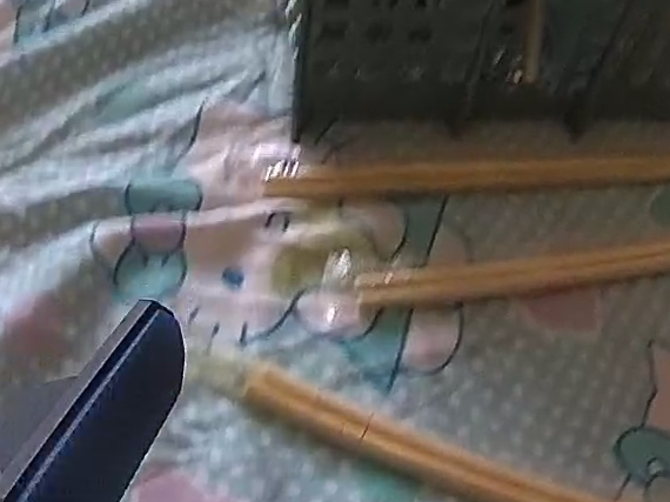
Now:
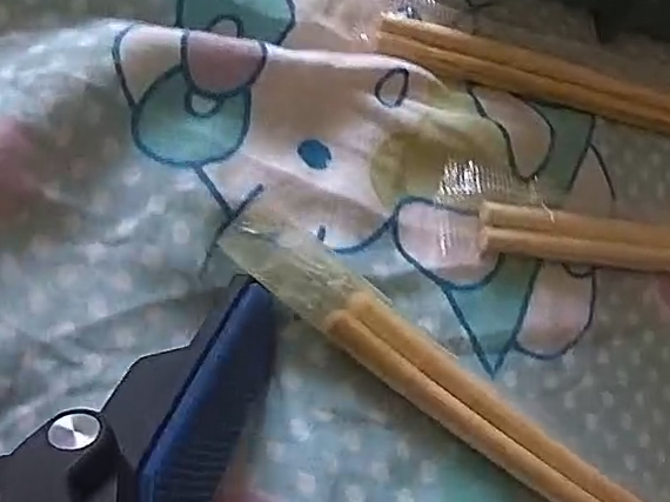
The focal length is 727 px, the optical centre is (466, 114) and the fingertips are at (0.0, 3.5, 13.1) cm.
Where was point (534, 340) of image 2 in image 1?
[415, 363]
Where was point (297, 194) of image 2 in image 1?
[224, 306]
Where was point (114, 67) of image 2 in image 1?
[93, 252]
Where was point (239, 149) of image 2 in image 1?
[183, 284]
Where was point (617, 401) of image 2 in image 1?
[497, 395]
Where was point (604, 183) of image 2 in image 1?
[461, 241]
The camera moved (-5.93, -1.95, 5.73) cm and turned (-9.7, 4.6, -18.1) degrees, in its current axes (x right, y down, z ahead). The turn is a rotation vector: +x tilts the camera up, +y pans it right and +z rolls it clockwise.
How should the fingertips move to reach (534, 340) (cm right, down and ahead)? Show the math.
In image 1: (415, 363)
Lens distortion: small
Without the rotation = (415, 363) rotated by (9.7, -4.6, 18.1) degrees = (306, 200)
Parallax in x = 306 − 534 = -228 px
Pixels from centre = 306 − 466 = -160 px
Depth = (focal length × move right − pixels from centre × move ahead) ÷ parallax = (727 × (-5.93) − (-160) × 5.73) ÷ (-228) = (-4311.11 − (-916.8)) ÷ (-228) = -3394.31 ÷ (-228) = 14.9 cm
Right of the camera ≈ 1.4 cm
Down from the camera ≈ 4.8 cm
From the fingertips = (right, down, depth) − fingertips = (1.4, 4.8, 14.9) − (0.0, 3.5, 13.1) = (1.4, 1.3, 1.8) cm
If I closed now, would that point be between the fingertips? maybe
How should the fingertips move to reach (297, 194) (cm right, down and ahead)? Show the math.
In image 1: (224, 306)
Lens distortion: too large to triangulate
Estimated depth ≈ 12.9 cm
Right of the camera = (x − centre x) × depth ÷ focal length = (297 − 466) × 12.9 ÷ 727 = -3.0 cm
Down from the camera = (y − centre y) × depth ÷ focal length = (194 − 114) × 12.9 ÷ 727 = 1.4 cm
From the fingertips = (right, down, depth) − fingertips = (-3.0, 1.4, 12.9) − (0.0, 3.5, 13.1) = (-3.0, -2.1, -0.2) cm
If I closed now, would that point be between the fingertips? no
